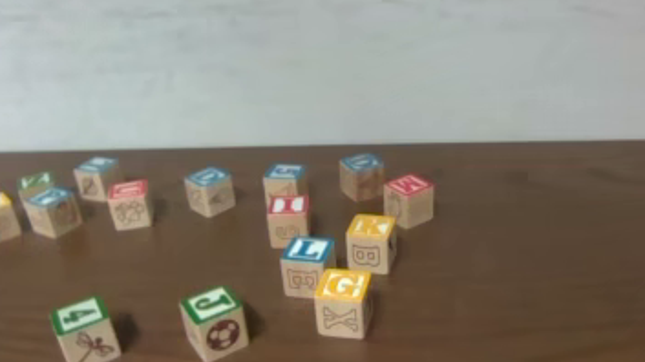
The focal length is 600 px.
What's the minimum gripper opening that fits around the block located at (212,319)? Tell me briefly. 34 millimetres
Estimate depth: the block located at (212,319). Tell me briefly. Maybe 343 millimetres.
